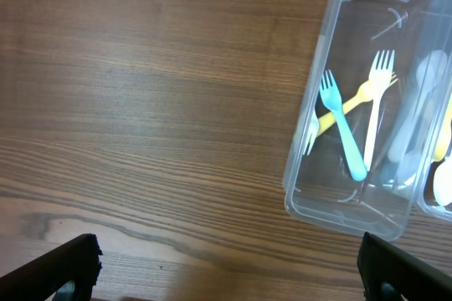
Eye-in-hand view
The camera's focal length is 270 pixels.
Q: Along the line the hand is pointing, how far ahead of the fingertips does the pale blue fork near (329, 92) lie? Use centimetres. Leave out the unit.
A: 31
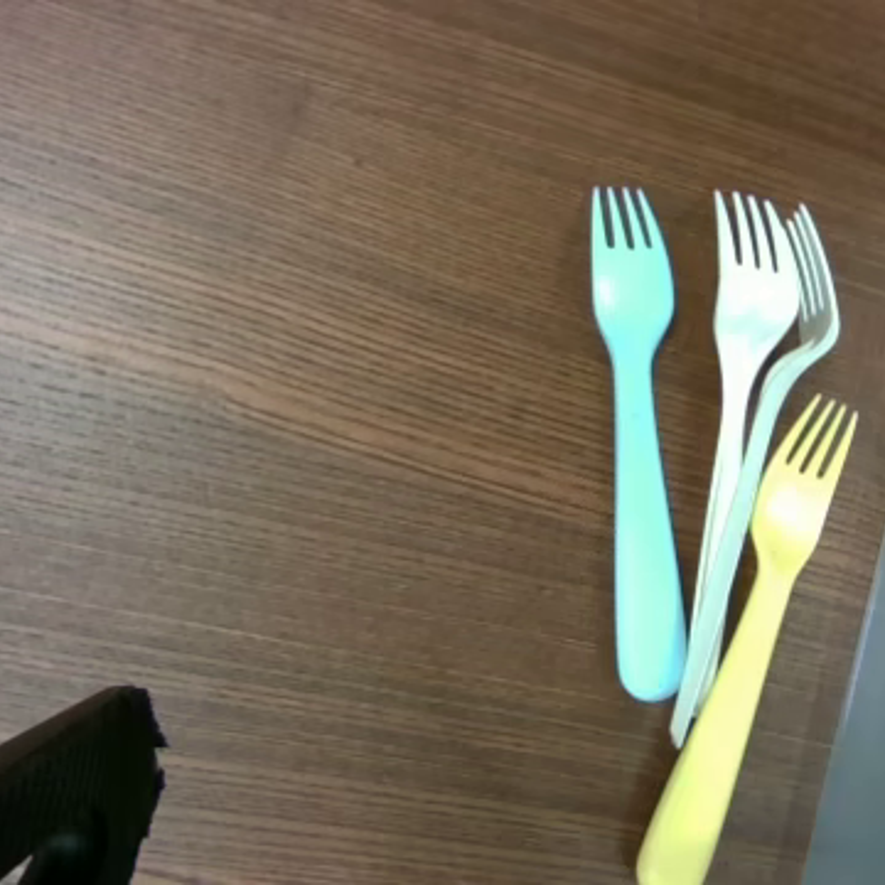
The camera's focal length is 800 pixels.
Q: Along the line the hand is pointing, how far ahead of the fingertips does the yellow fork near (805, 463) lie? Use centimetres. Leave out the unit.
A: 16
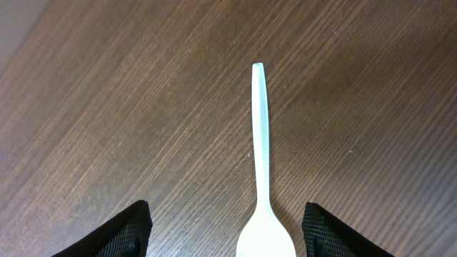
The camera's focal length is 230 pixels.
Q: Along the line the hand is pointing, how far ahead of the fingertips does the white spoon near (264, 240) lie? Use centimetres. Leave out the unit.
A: 3
